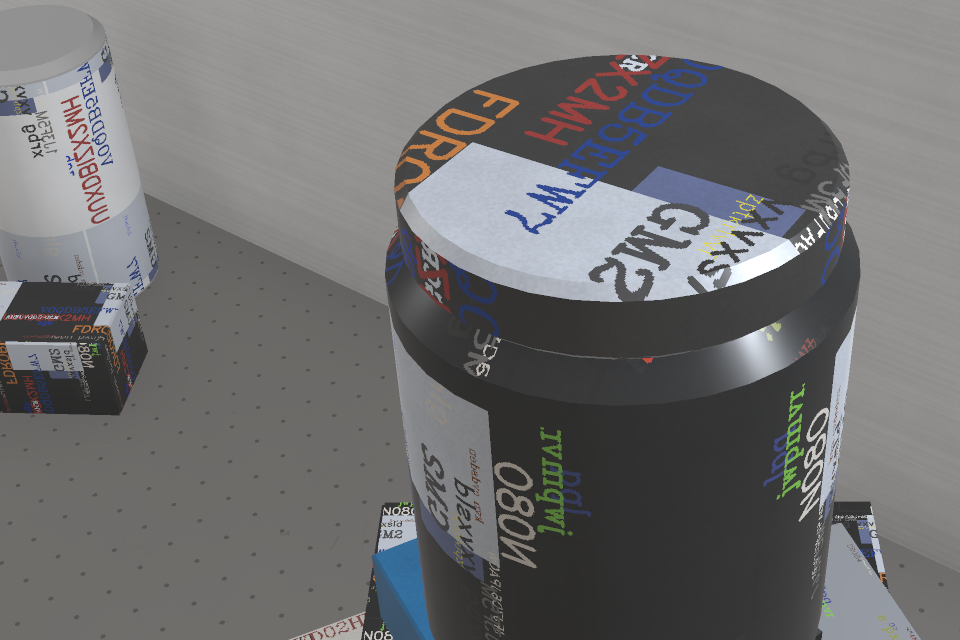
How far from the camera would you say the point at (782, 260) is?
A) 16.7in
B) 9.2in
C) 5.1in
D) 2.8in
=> B) 9.2in
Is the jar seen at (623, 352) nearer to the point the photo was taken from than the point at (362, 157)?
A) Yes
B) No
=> A) Yes
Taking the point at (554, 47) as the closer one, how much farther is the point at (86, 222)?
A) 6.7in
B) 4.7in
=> B) 4.7in
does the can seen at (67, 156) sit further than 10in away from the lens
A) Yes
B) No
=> A) Yes
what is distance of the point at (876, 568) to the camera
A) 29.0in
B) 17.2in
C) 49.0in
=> B) 17.2in
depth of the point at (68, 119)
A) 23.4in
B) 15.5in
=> A) 23.4in
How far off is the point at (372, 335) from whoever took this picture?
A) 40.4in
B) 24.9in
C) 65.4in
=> B) 24.9in
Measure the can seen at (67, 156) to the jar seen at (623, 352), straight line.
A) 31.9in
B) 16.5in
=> B) 16.5in
